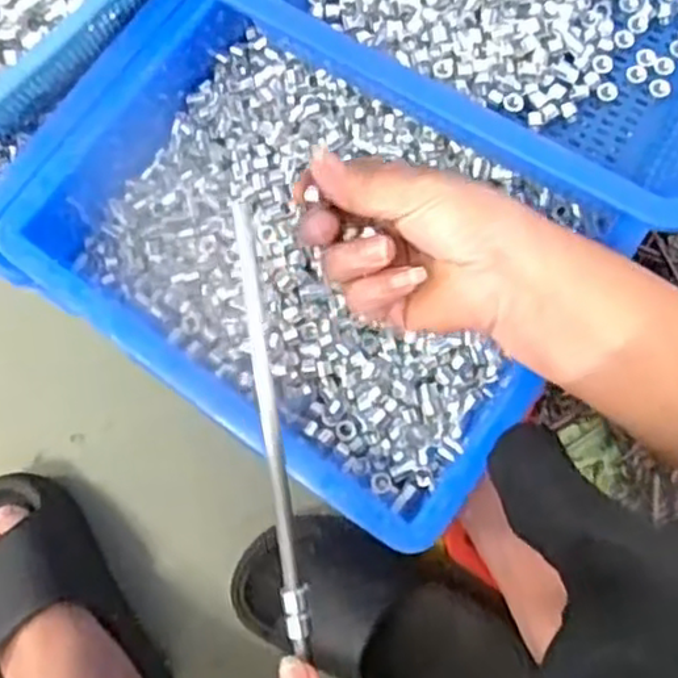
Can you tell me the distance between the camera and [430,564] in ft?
2.231

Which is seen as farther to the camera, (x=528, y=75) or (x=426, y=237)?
(x=528, y=75)

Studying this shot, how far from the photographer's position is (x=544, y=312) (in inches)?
14.91

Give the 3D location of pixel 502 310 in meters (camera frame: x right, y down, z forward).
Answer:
(0.077, -0.014, 0.387)

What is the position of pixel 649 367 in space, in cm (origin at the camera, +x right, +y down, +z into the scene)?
(13.7, 1.2, 36.1)

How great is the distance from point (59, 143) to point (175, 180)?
0.078 meters

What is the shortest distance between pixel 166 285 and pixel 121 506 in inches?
12.43

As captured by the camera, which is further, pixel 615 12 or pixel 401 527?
pixel 615 12

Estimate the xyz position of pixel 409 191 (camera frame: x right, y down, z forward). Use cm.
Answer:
(3.3, -6.9, 38.0)

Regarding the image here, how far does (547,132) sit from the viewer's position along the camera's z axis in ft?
1.600

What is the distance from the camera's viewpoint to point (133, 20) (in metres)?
0.508

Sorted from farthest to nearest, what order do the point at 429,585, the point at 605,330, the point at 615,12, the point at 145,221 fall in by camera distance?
the point at 429,585 → the point at 145,221 → the point at 615,12 → the point at 605,330

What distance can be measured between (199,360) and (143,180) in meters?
0.129

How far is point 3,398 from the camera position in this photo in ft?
2.625

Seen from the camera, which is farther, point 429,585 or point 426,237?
point 429,585

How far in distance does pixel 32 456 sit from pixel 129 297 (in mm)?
339

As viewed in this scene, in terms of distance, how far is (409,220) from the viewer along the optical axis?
1.266 feet

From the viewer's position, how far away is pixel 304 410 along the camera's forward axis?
0.512 metres

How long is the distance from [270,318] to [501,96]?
19.7 centimetres

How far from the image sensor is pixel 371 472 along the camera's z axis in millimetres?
500

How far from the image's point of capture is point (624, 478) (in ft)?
2.006

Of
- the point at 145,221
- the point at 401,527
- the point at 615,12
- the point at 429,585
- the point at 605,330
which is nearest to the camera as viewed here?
the point at 605,330

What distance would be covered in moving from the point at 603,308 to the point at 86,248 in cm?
34.1
